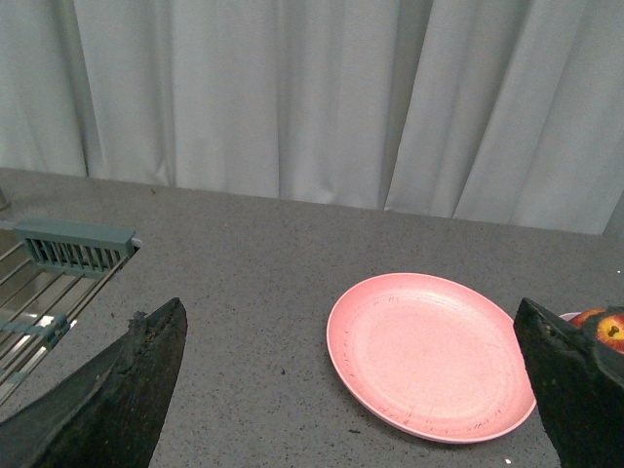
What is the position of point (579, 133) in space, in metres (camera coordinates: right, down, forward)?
(0.424, -0.169, 0.608)

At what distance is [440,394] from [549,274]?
1.058 ft

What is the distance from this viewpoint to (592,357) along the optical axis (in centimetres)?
7.5

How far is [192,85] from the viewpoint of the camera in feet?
2.13

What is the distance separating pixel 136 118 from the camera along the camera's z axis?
0.69 meters

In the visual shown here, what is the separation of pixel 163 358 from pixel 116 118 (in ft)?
2.40

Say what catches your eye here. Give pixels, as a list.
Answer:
- wire rack (49, 293)

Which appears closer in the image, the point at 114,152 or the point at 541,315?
the point at 541,315

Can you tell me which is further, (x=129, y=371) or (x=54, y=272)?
(x=54, y=272)

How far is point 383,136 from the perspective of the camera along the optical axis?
650 millimetres

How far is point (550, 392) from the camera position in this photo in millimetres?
86

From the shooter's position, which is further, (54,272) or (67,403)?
(54,272)

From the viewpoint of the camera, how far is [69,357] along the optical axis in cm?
41.8

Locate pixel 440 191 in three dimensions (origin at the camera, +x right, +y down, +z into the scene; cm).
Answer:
(23.2, -8.7, 69.9)

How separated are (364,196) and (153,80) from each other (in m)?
0.42

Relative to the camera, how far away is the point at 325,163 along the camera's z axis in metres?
0.70

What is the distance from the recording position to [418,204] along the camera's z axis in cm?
71.4

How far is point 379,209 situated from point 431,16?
321mm
